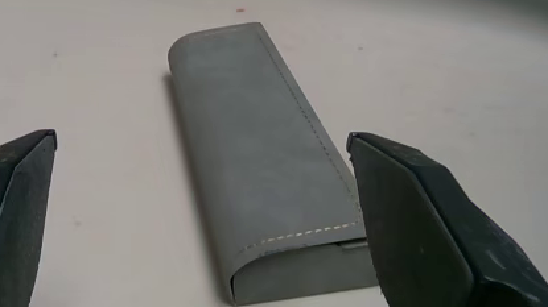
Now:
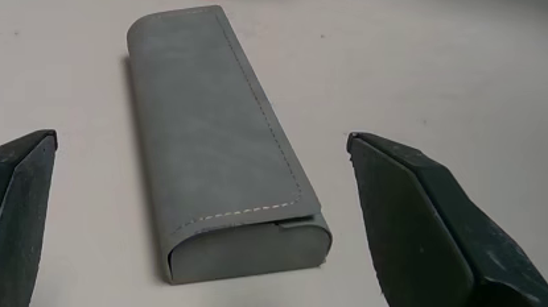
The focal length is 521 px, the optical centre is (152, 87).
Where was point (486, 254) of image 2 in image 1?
on the gripper
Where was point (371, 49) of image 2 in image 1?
[412, 60]
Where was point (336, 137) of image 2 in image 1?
hidden
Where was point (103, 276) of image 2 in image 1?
[165, 298]
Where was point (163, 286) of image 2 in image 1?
out of view
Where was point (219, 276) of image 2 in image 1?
[281, 296]
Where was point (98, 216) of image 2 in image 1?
[154, 238]
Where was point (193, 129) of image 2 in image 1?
[246, 150]
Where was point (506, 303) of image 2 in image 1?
on the gripper
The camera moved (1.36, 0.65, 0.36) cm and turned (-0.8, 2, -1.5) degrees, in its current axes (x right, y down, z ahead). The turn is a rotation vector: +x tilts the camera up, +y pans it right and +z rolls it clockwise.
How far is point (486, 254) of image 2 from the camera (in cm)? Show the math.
In image 1: it moves with the camera, so can't triangulate
Depth ≈ 7.4 cm
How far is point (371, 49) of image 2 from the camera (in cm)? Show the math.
In image 1: (412, 60)
Lens distortion: small
Without the rotation = (412, 60) rotated by (0.8, -2, 1.5) degrees = (391, 60)
Disparity in x = 391 - 371 = 20 px
Pixels from centre = 391 - 152 = 239 px
Depth = (focal length × move right - pixels from centre × move ahead) / disparity = (521 × 1.36 - 239 × 0.36) / 20 = (708.56 - 86.04) / 20 = 622.52 / 20 = 31.1 cm
